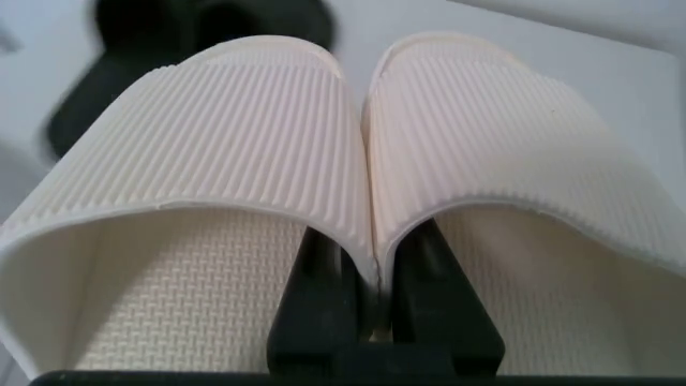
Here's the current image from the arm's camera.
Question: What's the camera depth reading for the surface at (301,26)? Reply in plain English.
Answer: Estimated at 377 mm.

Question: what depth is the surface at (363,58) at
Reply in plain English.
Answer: Around 361 mm.

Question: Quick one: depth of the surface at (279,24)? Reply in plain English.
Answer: I'd say 380 mm.

